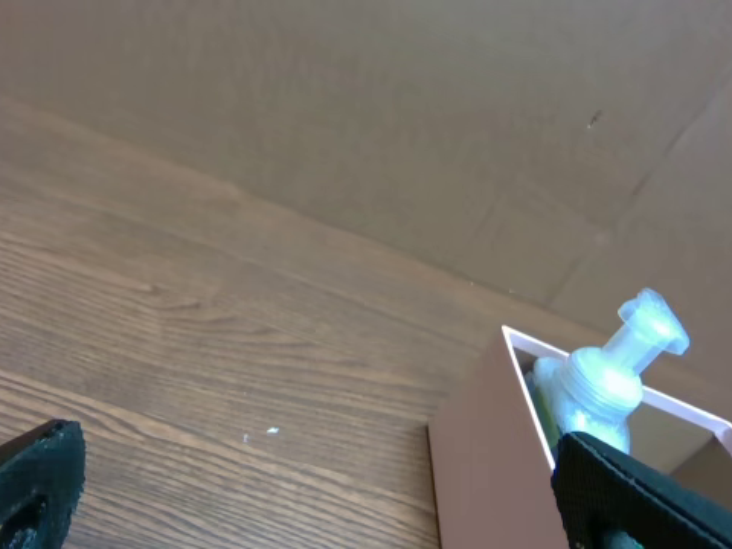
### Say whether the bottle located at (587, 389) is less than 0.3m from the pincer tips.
Yes.

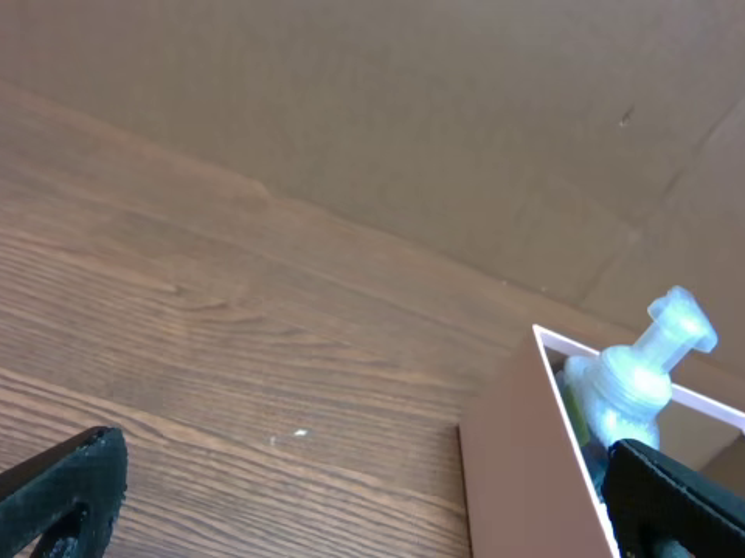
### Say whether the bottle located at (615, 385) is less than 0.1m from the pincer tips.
No.

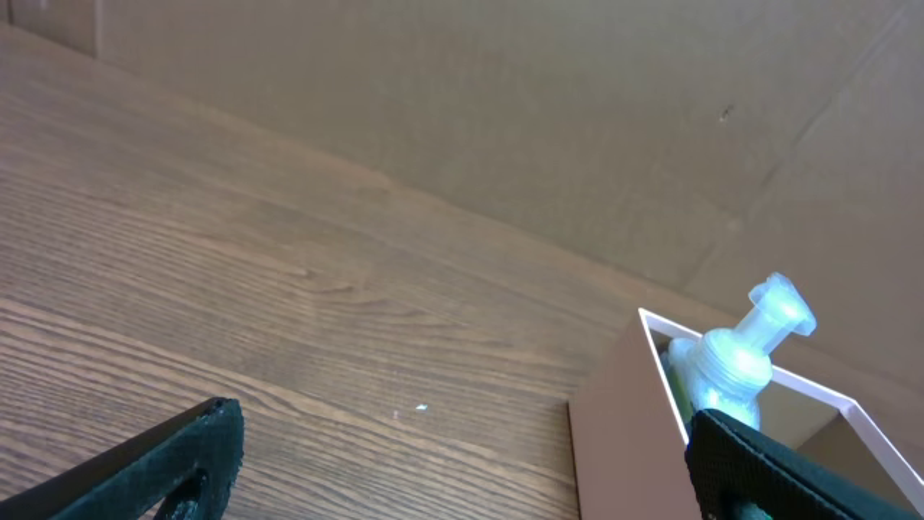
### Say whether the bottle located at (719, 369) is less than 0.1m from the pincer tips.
No.

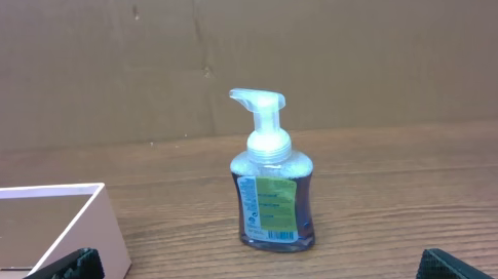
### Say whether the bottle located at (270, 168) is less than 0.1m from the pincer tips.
No.

